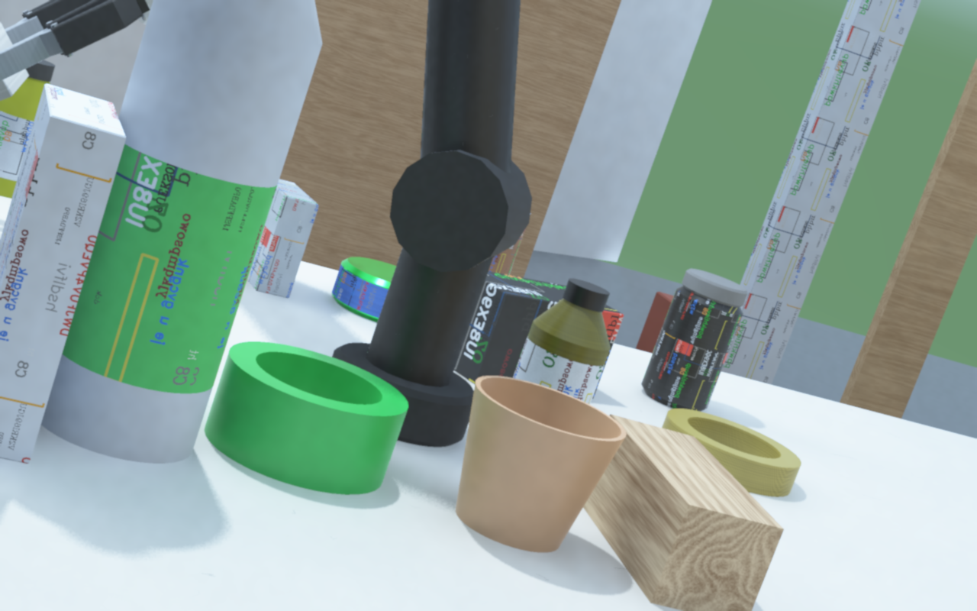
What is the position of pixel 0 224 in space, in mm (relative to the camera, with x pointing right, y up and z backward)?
(-365, 60, -1229)

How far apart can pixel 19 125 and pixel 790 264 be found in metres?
3.315

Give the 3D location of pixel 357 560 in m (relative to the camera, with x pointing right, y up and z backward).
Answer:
(-0.066, -0.128, -0.823)

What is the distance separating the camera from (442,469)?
101.6 centimetres

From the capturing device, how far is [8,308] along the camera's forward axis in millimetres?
775

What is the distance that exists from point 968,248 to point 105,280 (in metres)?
3.871

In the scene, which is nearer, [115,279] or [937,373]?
[115,279]

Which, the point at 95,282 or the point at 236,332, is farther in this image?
the point at 236,332

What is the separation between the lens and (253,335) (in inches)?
46.03

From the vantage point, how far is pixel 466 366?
125.7 centimetres

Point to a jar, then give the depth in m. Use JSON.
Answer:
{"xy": [694, 341], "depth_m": 1.381}

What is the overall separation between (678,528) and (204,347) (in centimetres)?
27.5

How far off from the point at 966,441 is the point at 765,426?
0.367 metres

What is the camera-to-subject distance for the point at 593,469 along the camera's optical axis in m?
0.915

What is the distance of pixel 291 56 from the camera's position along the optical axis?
2.692 ft

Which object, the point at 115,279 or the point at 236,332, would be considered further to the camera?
the point at 236,332

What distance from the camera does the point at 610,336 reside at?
4.320 ft

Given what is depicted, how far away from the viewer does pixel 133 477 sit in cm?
83.0
